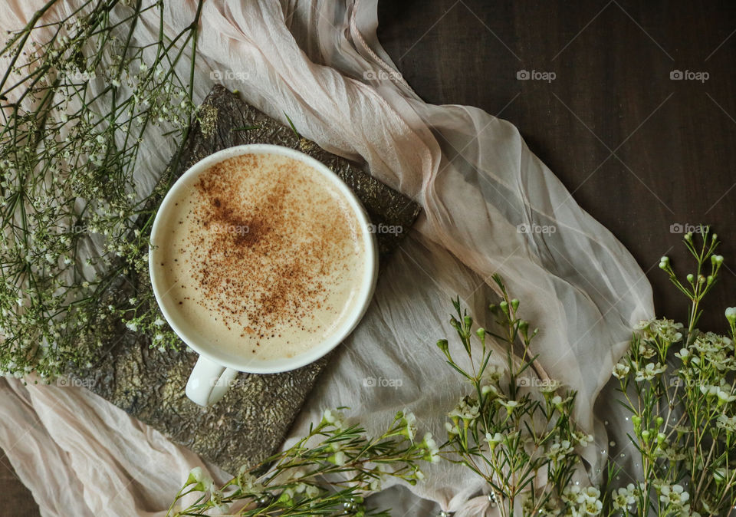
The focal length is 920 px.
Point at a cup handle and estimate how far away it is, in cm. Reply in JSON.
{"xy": [208, 382], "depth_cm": 38.5}
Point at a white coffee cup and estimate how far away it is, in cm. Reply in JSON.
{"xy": [218, 358], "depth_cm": 38.4}
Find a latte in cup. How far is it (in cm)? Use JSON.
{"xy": [261, 256], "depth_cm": 39.0}
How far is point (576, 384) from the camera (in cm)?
42.2
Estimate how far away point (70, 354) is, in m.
0.423
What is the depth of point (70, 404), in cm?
43.7
